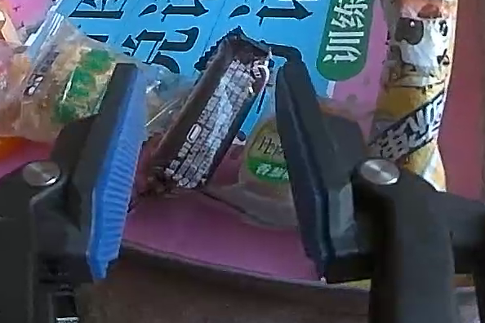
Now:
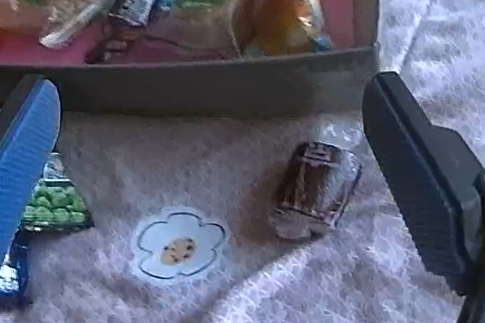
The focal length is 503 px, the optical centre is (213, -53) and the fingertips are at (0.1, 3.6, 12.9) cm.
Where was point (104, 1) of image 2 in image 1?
[156, 123]
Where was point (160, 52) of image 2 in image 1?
[222, 215]
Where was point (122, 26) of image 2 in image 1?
[171, 182]
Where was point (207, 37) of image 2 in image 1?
[285, 216]
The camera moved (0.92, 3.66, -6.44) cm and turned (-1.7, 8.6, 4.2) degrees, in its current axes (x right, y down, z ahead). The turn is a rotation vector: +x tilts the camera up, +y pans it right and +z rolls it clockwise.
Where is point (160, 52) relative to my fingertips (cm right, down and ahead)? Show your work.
In image 1: (222, 215)
Lens distortion: too large to triangulate
Depth ≈ 21.0 cm
Right of the camera = (x - centre x) × depth / focal length = (160 - 213) × 21.0 / 503 = -2.2 cm
Down from the camera = (y - centre y) × depth / focal length = (52 - (-53)) × 21.0 / 503 = 4.4 cm
From the fingertips = (right, down, depth) - fingertips = (-2.2, 4.4, 21.0) - (0.1, 3.6, 12.9) = (-2.3, 0.8, 8.1) cm
If I closed now, would that point be between the fingertips? no
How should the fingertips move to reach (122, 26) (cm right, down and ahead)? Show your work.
In image 1: (171, 182)
Lens distortion: too large to triangulate
Depth ≈ 20.6 cm
Right of the camera = (x - centre x) × depth / focal length = (122 - 213) × 20.6 / 503 = -3.7 cm
Down from the camera = (y - centre y) × depth / focal length = (26 - (-53)) × 20.6 / 503 = 3.2 cm
From the fingertips = (right, down, depth) - fingertips = (-3.7, 3.2, 20.6) - (0.1, 3.6, 12.9) = (-3.8, -0.4, 7.7) cm
If I closed now, would that point be between the fingertips? no
